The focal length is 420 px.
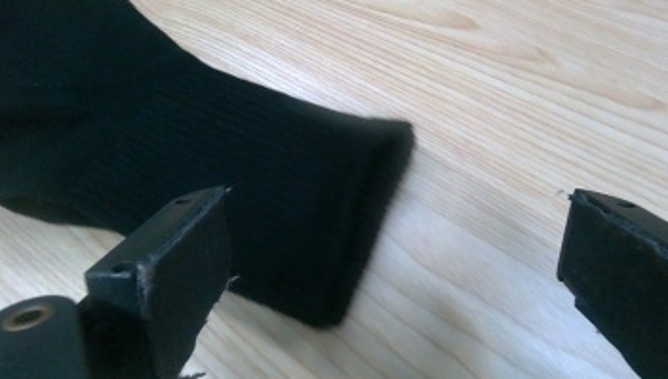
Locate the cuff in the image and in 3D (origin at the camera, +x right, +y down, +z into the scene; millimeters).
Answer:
(313, 212), at (-6, 7, 130)

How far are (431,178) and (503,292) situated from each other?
0.154 ft

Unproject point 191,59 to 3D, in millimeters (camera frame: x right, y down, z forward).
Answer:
(-60, -54, 177)

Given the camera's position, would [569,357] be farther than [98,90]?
No

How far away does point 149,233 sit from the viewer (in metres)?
0.075

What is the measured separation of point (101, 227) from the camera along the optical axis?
141 millimetres

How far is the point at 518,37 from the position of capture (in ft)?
0.606

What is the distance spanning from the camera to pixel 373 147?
15.1 centimetres

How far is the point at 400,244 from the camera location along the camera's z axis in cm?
14.0

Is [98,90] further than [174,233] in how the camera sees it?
Yes

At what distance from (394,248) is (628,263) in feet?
0.247

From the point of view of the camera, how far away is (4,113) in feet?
0.495

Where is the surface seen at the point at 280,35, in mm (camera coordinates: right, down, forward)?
(-24, -71, 192)

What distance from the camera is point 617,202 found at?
0.082 m

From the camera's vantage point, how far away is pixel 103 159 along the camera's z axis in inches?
5.61

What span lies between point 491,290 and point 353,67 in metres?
0.108

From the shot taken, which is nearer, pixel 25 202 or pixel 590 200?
pixel 590 200

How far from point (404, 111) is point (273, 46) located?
0.069 metres
